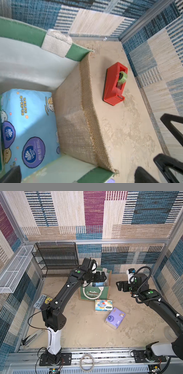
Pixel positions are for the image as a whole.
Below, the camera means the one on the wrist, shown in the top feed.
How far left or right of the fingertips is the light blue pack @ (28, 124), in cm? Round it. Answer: Left 9 cm
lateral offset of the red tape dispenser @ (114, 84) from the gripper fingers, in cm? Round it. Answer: Right 14 cm
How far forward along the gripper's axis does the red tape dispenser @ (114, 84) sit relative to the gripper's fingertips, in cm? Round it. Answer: ~36 cm
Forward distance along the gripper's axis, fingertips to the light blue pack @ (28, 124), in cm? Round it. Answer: ~10 cm
